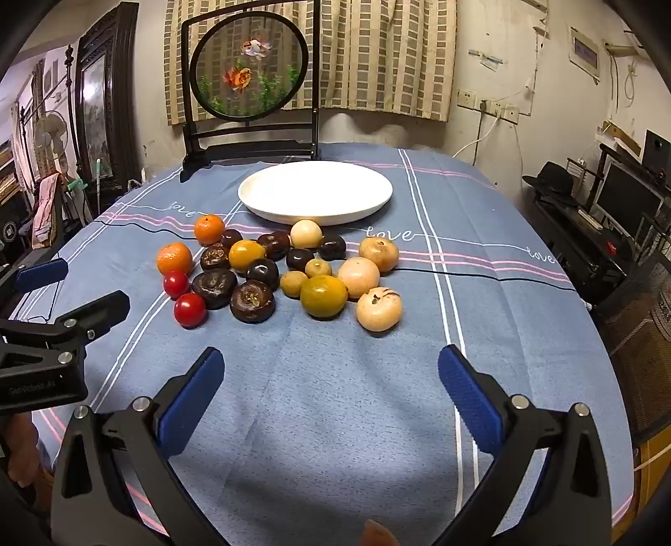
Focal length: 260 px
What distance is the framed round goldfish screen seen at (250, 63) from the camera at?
about 42.9 centimetres
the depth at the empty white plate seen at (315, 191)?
about 44.3 centimetres
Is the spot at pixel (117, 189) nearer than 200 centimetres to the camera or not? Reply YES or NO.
YES
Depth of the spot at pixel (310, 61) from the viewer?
about 43.6 centimetres
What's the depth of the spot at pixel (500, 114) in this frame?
about 87.0 centimetres
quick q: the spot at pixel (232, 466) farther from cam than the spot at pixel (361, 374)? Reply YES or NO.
NO
